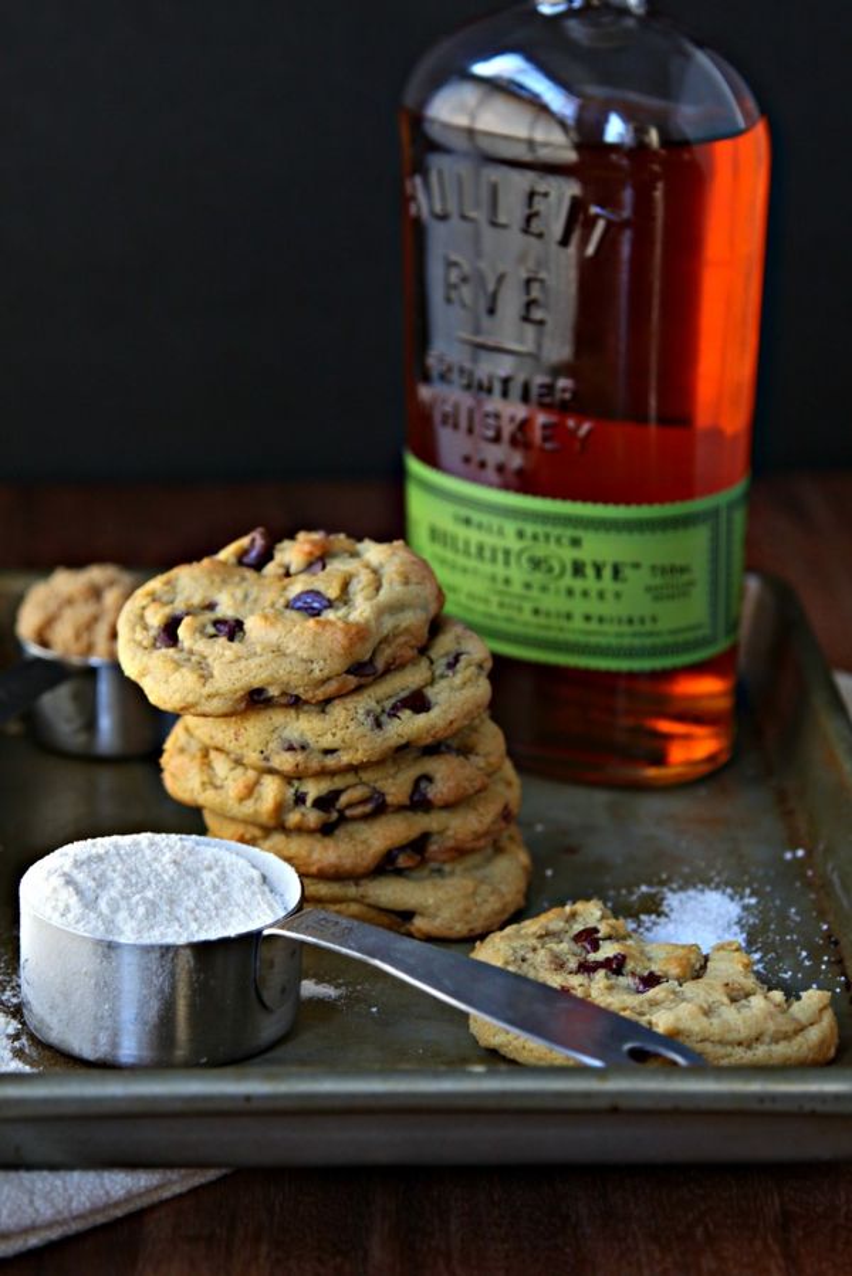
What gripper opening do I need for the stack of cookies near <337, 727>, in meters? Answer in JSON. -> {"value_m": 0.079}
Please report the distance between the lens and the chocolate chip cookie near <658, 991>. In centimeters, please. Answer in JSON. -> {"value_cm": 69.1}
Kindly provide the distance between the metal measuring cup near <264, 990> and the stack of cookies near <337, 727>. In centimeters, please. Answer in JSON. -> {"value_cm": 7.3}
